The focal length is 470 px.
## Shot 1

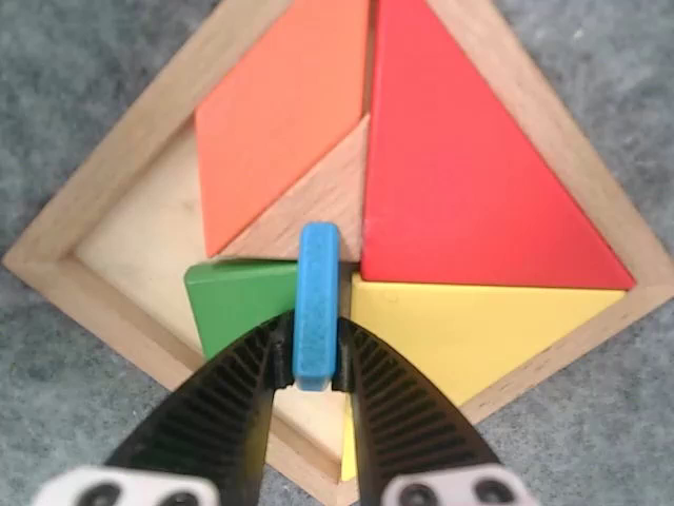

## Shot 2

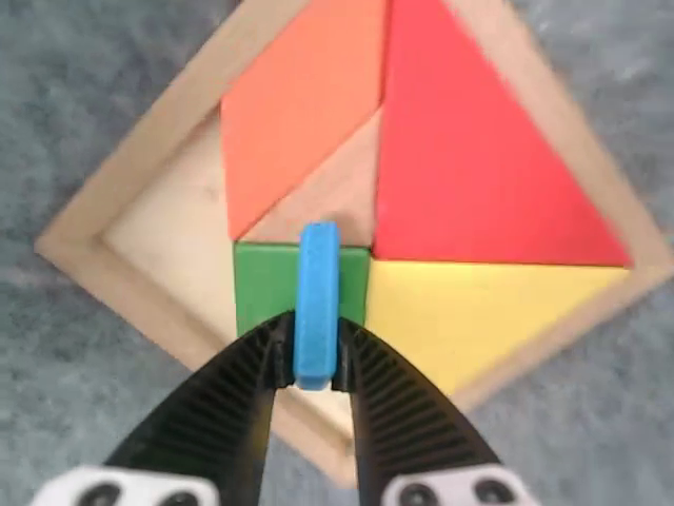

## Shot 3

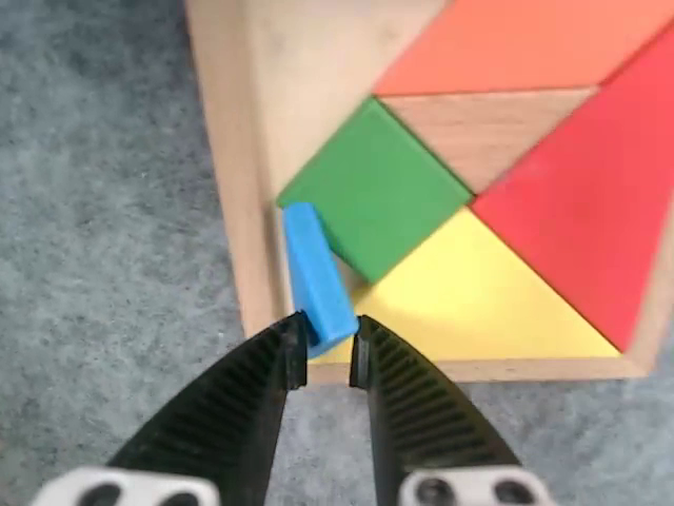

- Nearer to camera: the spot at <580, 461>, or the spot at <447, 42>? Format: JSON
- {"estimate": "spot at <447, 42>"}
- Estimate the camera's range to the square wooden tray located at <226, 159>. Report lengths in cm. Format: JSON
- {"estimate_cm": 12.0}
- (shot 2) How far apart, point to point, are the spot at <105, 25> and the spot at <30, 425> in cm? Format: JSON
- {"estimate_cm": 12.7}
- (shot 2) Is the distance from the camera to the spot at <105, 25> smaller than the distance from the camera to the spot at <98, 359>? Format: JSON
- {"estimate": true}
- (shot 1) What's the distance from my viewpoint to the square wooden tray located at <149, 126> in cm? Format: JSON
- {"estimate_cm": 10.5}
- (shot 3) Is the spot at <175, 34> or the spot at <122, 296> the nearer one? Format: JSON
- {"estimate": "spot at <175, 34>"}
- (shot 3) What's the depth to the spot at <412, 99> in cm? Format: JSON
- {"estimate_cm": 10.9}
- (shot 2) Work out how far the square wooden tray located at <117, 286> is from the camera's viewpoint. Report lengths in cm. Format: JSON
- {"estimate_cm": 13.1}
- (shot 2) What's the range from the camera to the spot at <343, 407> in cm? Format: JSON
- {"estimate_cm": 15.2}
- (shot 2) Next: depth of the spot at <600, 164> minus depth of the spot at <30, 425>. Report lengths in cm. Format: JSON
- {"estimate_cm": -3.8}
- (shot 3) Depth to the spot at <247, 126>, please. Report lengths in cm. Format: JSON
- {"estimate_cm": 11.7}
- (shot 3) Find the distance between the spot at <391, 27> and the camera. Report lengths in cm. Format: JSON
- {"estimate_cm": 10.9}
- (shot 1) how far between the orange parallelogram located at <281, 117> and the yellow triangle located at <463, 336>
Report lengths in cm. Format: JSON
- {"estimate_cm": 7.1}
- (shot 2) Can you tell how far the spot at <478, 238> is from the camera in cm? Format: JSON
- {"estimate_cm": 12.2}
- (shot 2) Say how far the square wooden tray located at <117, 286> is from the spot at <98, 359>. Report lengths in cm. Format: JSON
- {"estimate_cm": 3.1}
